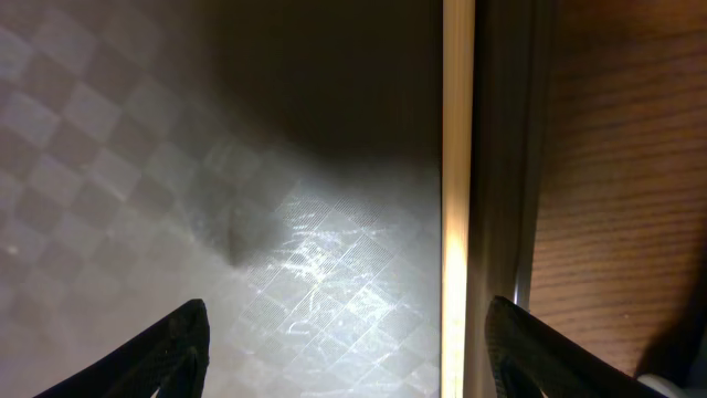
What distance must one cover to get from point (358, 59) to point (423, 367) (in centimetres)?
10.9

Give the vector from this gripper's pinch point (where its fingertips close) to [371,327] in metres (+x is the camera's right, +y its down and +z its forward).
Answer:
(0.008, 0.011, 0.031)

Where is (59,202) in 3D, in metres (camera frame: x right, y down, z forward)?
(-0.089, 0.002, 0.109)

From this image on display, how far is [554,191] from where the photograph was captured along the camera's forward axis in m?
0.110

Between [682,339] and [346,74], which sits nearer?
[346,74]

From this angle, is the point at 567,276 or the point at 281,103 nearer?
the point at 281,103

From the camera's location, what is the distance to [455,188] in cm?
10.7

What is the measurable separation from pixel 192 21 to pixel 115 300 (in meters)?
0.094

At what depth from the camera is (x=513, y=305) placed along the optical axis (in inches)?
3.32

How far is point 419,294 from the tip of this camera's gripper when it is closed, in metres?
0.035

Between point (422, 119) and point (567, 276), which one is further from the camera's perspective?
point (567, 276)

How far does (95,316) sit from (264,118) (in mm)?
94

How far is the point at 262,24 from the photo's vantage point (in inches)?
3.63

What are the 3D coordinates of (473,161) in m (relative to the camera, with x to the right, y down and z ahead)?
(0.036, -0.010, 0.106)

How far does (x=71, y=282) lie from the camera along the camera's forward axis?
0.119 metres

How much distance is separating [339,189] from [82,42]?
0.259ft

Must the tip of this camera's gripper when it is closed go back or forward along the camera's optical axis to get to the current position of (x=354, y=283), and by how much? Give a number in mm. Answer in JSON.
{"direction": "forward", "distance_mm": 24}

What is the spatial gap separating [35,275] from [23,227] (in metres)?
0.018

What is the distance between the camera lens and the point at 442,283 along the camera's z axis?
0.392ft

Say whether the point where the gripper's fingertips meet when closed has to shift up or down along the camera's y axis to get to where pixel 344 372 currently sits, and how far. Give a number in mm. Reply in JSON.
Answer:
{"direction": "down", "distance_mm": 30}

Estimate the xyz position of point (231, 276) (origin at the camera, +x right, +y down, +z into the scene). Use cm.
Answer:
(-3.9, 2.6, 11.8)

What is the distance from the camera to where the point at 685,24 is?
94 millimetres

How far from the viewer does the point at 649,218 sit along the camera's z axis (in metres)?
0.114

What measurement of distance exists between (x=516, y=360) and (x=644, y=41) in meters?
0.090

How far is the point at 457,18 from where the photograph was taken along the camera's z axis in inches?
3.55
